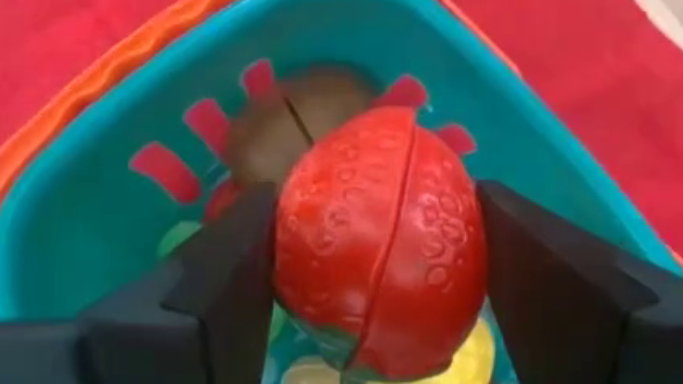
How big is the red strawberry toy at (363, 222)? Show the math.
Real size ≈ 4.1 cm
Edge pixels: (301, 160), (470, 328)
Apparent size = sqrt((470 - 301)^2 + (328 - 160)^2) = 238 px
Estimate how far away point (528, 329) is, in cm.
8.2
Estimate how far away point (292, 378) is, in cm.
20.4
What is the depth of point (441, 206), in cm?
9.0
